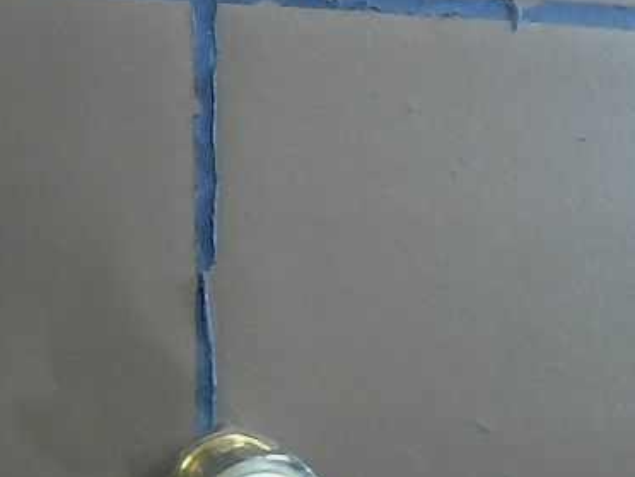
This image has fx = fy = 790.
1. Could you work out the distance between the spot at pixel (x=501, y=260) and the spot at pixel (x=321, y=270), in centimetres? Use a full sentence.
The vector from the spot at pixel (x=501, y=260) to the spot at pixel (x=321, y=270) has a length of 7.3 cm.
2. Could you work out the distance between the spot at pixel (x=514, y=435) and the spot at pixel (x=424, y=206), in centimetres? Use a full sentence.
The vector from the spot at pixel (x=514, y=435) to the spot at pixel (x=424, y=206) has a length of 9.6 cm.
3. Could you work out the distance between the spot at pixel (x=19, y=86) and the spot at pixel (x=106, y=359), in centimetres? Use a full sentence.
The vector from the spot at pixel (x=19, y=86) to the spot at pixel (x=106, y=359) has a length of 10.1 cm.
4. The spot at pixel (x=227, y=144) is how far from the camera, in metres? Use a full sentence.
The depth of the spot at pixel (x=227, y=144) is 0.292 m.
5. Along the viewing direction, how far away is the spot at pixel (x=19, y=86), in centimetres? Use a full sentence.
The spot at pixel (x=19, y=86) has a depth from the camera of 27.2 cm.
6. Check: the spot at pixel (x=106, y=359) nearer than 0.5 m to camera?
yes
